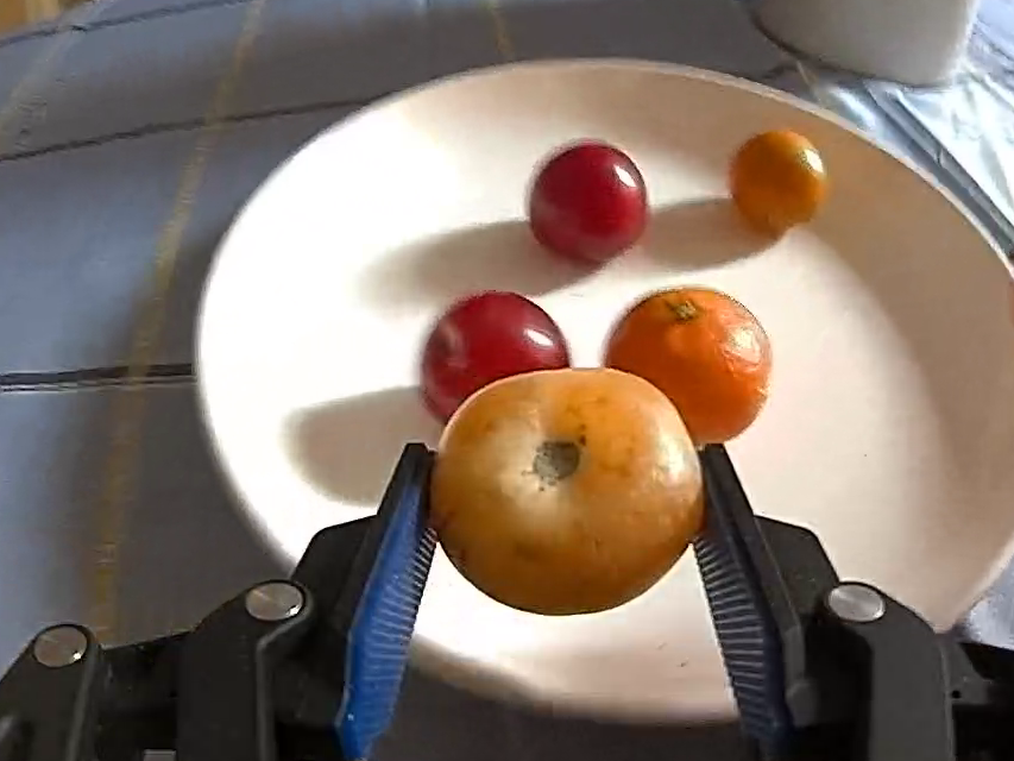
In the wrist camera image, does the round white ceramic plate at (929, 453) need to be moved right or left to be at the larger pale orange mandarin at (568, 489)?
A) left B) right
A) left
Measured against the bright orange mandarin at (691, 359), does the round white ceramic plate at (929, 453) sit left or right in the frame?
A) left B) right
B) right
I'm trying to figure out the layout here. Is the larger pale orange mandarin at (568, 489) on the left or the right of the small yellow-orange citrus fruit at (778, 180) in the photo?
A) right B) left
B) left
